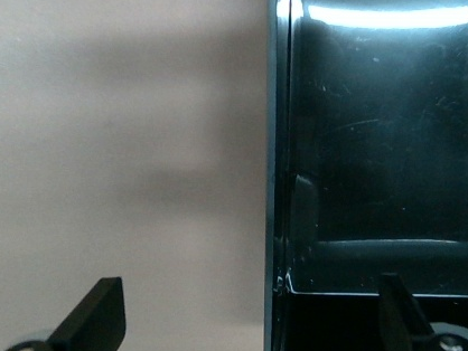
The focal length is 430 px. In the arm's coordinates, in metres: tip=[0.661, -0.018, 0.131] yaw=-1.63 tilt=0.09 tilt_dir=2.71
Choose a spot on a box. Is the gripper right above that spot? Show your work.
Box: pixel (452, 63)
Spot straight below the gripper: (257, 247)
Gap right in the picture ≈ 0.118 m
Gap up in the picture ≈ 0.075 m
Picture right, in the arm's axes = (cos(yaw), sin(yaw)) = (cos(-1.63), sin(-1.63)) = (-0.059, -0.998)
Picture up, in the arm's axes = (-sin(yaw), cos(yaw)) = (0.998, -0.059)
Move = gap right * picture right + gap up * picture up = 0.118 * (-0.059, -0.998) + 0.075 * (0.998, -0.059) = (0.068, -0.122) m
Target = tip + move = (0.661, -0.018) + (0.068, -0.122) = (0.729, -0.140) m
Distance to move = sqrt(0.068^2 + (-0.122)^2) = 0.140 m
Lined up (within 0.02 m)? 0.140 >= 0.02, so no
